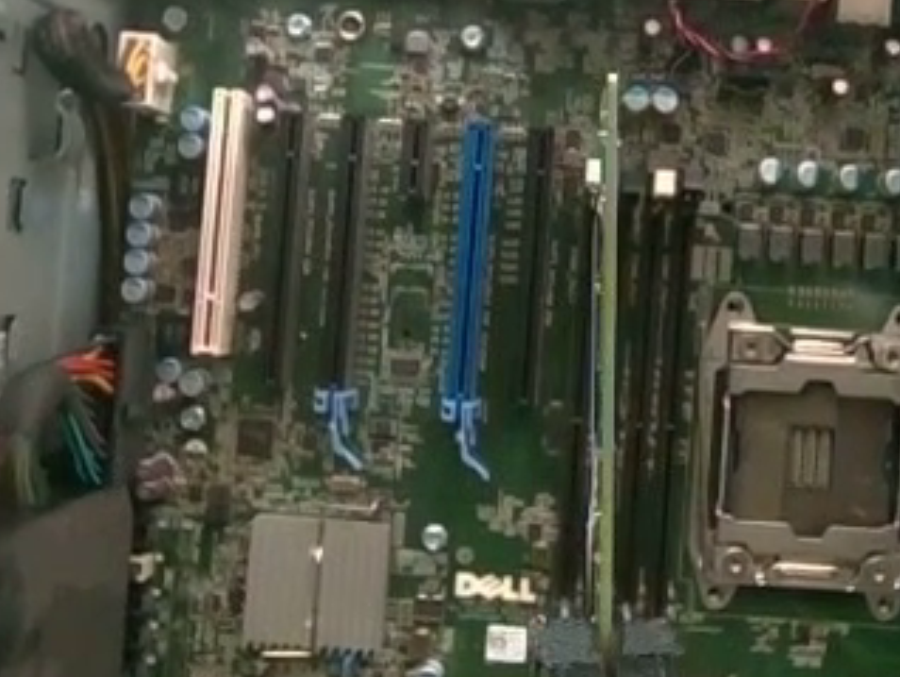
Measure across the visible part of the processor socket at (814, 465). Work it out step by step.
Actual size: about 8.4 cm
Opposite edges: (806, 588), (823, 328)
Size in pixels = sqrt((823 - 806)^2 + (588 - 328)^2) = 261 px
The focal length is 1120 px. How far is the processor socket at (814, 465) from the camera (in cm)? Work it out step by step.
Distance from the camera = focal length * actual size / size in pixels = 1120 * 8.4 / 261 = 36.0 cm
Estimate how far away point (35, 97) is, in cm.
31.8
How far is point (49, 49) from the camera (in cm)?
30.8
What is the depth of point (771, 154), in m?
0.369
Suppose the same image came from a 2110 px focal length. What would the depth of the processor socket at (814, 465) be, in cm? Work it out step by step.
Distance from the camera = focal length * actual size / size in pixels = 2110 * 8.4 / 261 = 67.9 cm
